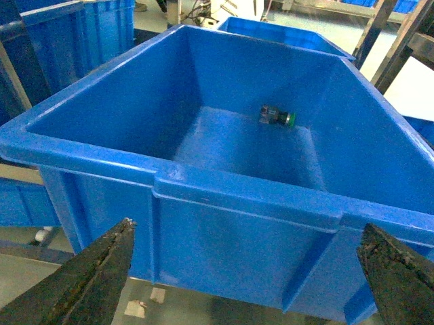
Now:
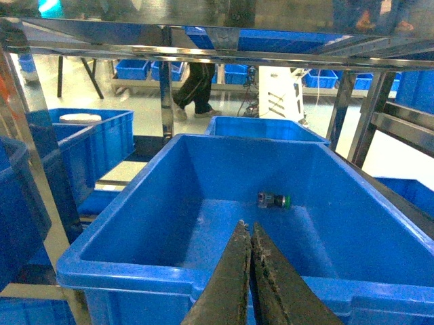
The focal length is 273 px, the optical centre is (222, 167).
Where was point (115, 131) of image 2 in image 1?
[111, 17]
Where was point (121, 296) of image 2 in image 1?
[78, 180]
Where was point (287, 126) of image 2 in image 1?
[309, 37]
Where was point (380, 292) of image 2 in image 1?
[377, 213]
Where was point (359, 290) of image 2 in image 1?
[353, 207]
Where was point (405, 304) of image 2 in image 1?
[402, 229]
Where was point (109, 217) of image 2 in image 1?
[74, 92]
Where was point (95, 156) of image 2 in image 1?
[86, 42]
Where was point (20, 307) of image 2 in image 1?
[15, 189]
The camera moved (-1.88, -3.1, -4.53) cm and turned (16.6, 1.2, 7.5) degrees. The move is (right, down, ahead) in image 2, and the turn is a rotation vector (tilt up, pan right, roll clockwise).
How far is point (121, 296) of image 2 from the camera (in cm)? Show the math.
Match in image 1: (78, 180)
Lens distortion: small
With the camera's turn undone = (78, 180) rotated by (-16.6, -1.2, -7.5) degrees = (69, 285)
Parallax in x = 69 - 121 = -52 px
Pixels from centre = 69 - 222 = -153 px
Depth = (focal length * move right - pixels from centre * move ahead) / parallax = (273 * (-1.88) - (-153) * (-4.53)) / (-52) = (-513.24 - 693.09) / (-52) = -1206.33 / (-52) = 23.2 cm
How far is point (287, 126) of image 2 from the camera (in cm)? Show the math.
Match in image 1: (309, 37)
Lens distortion: small
With the camera's turn undone = (309, 37) rotated by (-16.6, -1.2, -7.5) degrees = (284, 116)
Parallax in y = 116 - 126 = -10 px
Pixels from centre = 116 - 167 = -51 px
Depth = (focal length * move down - pixels from centre * move ahead) / parallax = (273 * (-3.1) - (-51) * (-4.53)) / (-10) = (-846.3 - 231.03) / (-10) = -1077.33 / (-10) = 107.7 cm
